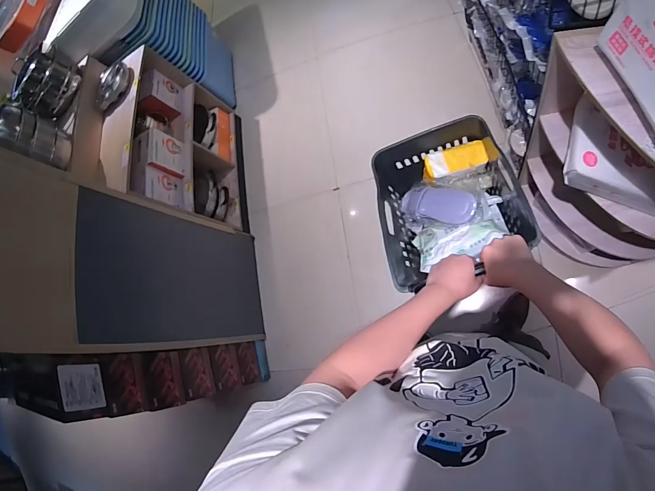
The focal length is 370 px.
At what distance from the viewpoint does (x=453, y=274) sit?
0.593m

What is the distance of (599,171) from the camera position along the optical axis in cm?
56.4

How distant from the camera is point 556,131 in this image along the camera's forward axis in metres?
0.686

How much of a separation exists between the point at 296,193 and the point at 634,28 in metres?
1.584

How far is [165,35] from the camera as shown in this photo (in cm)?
142.3

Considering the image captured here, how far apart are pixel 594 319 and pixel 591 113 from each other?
17.75 inches

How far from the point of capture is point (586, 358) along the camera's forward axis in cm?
37.6

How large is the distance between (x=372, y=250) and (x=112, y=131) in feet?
4.003

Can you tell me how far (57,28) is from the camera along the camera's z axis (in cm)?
117.6

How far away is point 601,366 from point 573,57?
1.517 feet

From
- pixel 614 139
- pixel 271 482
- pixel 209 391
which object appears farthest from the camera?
pixel 209 391

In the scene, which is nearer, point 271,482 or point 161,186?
point 271,482

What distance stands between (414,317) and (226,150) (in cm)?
152.8

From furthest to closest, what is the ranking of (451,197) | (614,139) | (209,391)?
(209,391)
(451,197)
(614,139)

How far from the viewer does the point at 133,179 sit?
4.238 ft

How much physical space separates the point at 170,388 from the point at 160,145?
3.129 ft

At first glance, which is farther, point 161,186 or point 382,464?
point 161,186

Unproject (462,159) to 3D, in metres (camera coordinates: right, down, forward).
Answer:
(0.428, -0.270, 1.094)

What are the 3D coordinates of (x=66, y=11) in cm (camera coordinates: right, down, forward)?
(-133.5, -109.9, 120.4)

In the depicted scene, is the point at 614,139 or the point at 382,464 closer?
the point at 382,464

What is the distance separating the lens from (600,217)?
865 millimetres

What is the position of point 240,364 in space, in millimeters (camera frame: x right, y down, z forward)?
(-386, 524, 1538)

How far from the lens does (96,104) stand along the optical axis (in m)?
1.271
